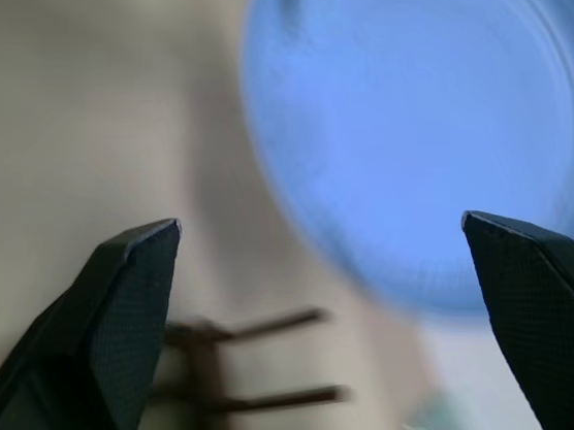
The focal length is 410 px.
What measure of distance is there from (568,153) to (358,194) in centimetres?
11.3

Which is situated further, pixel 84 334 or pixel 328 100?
pixel 328 100

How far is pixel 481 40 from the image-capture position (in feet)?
0.65

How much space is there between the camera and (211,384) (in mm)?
227

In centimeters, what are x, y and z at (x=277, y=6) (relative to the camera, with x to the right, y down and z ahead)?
(-0.4, -8.5, 16.4)

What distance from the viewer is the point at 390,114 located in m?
0.18

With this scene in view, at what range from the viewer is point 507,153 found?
0.20 meters

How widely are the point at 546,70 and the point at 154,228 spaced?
0.21 metres

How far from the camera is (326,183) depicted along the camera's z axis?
0.17m

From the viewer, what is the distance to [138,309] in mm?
75

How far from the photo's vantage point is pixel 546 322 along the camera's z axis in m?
0.07

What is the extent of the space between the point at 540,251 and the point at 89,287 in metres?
0.08

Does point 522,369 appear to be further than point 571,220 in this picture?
No

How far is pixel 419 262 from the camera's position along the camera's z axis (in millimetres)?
178

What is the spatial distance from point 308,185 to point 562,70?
0.485 ft

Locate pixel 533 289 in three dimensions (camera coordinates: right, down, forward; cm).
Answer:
(4.6, 1.4, 7.7)

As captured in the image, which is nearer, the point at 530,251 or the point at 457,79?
the point at 530,251

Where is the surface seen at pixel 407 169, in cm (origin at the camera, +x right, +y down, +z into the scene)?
(5.2, -2.0, 17.8)

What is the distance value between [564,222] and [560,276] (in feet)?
0.50

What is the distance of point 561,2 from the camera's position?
0.700ft

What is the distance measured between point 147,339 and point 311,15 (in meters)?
0.15
